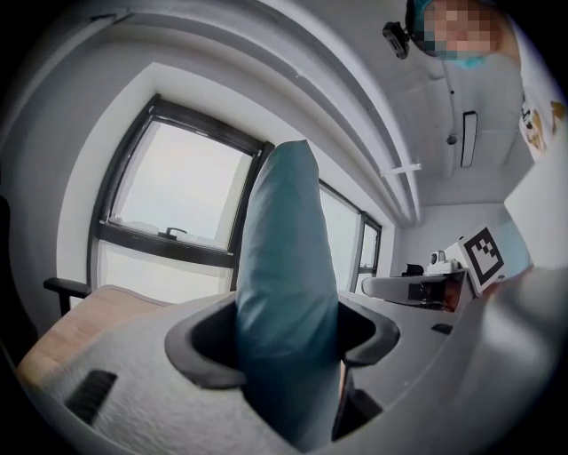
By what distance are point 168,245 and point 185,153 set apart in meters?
0.597

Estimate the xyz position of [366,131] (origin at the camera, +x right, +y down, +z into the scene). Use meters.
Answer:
(0.635, -0.735, 0.805)

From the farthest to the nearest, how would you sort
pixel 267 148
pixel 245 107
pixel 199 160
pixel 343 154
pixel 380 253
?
pixel 380 253, pixel 343 154, pixel 267 148, pixel 199 160, pixel 245 107

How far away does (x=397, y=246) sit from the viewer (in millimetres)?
2360

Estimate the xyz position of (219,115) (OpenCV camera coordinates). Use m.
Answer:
(-0.440, -0.764, 0.717)

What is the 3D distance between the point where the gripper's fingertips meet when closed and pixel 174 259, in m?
0.854

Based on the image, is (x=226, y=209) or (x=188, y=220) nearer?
(x=188, y=220)

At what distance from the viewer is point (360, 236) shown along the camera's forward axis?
1845mm

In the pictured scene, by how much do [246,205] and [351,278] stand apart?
1.772 meters

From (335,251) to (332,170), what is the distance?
0.940 metres

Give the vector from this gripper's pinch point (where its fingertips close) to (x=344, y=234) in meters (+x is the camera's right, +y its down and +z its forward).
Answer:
(0.810, 0.048, 1.585)

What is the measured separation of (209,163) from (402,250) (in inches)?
152.35

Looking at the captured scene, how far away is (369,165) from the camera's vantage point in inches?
48.27

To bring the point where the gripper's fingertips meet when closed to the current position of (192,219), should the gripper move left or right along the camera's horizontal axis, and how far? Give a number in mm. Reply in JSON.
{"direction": "left", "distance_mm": 583}

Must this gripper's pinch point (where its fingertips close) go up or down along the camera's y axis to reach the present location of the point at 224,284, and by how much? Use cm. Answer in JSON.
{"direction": "down", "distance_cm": 33.8}

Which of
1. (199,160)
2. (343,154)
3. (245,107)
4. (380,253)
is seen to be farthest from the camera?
(380,253)

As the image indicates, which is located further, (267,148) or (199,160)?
(267,148)

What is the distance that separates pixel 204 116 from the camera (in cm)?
69.2

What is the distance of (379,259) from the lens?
2.288 metres

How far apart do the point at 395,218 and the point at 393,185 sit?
4.430ft

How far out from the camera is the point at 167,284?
2.055 feet

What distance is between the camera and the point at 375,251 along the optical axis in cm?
234.1

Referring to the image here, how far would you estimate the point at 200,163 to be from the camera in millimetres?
762

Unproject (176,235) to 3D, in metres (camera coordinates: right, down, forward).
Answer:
(-0.652, 0.057, 0.689)

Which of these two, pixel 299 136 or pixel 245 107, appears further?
pixel 299 136

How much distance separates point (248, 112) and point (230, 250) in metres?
0.888

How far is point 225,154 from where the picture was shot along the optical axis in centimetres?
85.3
